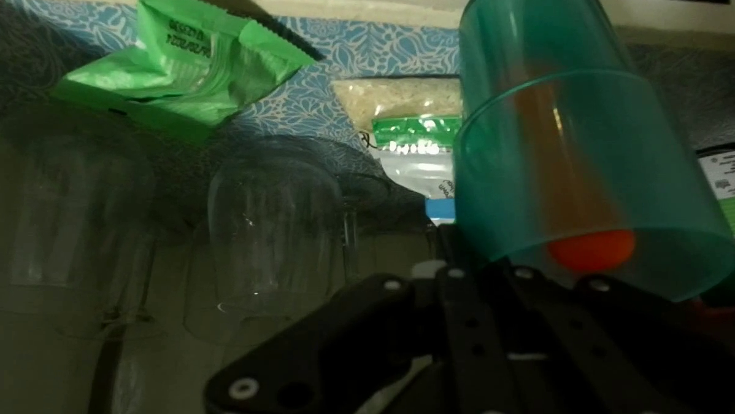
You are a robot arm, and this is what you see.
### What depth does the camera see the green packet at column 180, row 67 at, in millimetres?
The depth is 195 mm.

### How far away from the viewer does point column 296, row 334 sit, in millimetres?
That's 101 mm.

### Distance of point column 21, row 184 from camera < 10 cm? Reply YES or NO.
NO

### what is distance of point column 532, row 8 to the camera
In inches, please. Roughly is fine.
I'd estimate 7 in.

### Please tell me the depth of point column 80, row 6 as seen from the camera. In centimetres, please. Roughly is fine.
Roughly 20 cm from the viewpoint.

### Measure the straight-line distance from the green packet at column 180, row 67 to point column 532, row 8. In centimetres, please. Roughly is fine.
15 cm or so.

